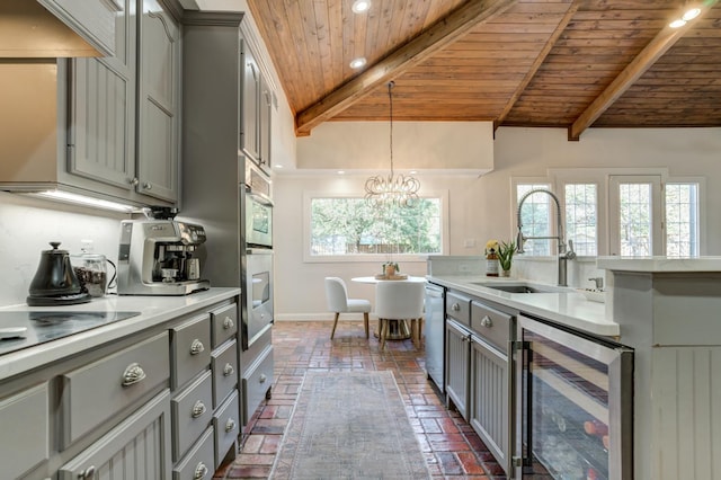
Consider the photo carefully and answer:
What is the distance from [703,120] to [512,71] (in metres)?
3.73

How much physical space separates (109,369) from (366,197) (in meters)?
4.53

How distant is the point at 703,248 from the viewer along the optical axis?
19.6 ft

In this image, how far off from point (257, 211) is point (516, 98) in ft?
14.5

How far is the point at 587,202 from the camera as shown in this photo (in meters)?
6.01

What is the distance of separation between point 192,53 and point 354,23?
6.36 ft

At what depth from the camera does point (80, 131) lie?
4.30ft

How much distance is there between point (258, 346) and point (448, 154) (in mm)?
4216

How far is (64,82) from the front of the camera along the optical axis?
1247mm

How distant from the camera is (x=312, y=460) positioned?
1.95m

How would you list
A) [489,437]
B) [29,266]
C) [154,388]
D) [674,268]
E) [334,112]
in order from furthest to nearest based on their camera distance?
[334,112], [489,437], [29,266], [154,388], [674,268]

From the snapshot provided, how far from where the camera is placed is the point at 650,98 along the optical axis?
543cm

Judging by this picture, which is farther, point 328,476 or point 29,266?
point 328,476

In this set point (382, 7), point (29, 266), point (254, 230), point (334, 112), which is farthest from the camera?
point (334, 112)

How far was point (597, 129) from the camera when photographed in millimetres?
6051

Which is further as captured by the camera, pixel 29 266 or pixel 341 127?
pixel 341 127

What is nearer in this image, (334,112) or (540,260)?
(540,260)

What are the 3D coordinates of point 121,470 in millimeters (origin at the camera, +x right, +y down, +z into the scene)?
(-653, 628, 1021)

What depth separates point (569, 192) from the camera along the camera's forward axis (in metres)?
6.00

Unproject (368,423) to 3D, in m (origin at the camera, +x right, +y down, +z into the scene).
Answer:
(0.05, 1.16, 2.36)

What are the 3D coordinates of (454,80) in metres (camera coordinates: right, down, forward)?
(1.22, -2.06, 4.84)

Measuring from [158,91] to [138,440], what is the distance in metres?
1.53

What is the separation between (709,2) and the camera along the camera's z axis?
3787mm
